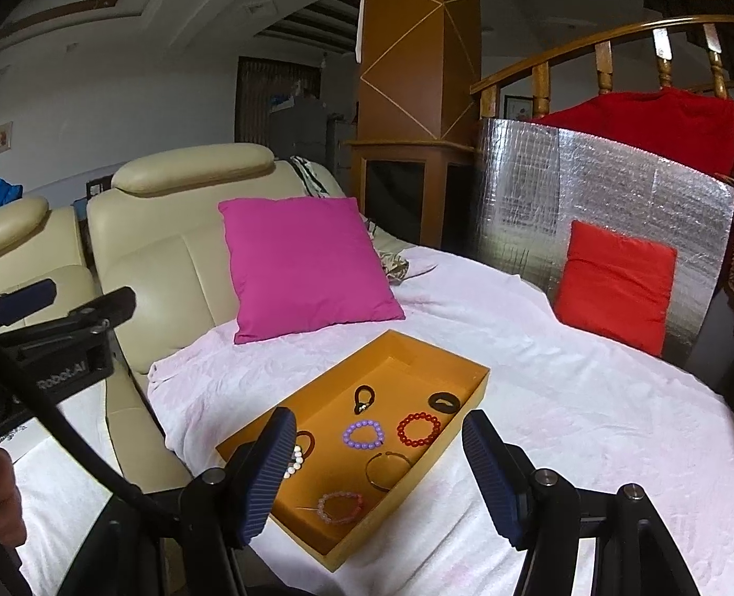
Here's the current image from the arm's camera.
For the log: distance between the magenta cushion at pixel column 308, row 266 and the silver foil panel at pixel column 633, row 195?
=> Close to 1.037 meters.
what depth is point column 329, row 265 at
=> Around 0.723 meters.
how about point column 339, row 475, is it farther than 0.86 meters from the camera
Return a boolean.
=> false
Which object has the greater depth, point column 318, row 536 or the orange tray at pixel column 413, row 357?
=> The orange tray at pixel column 413, row 357 is further away.
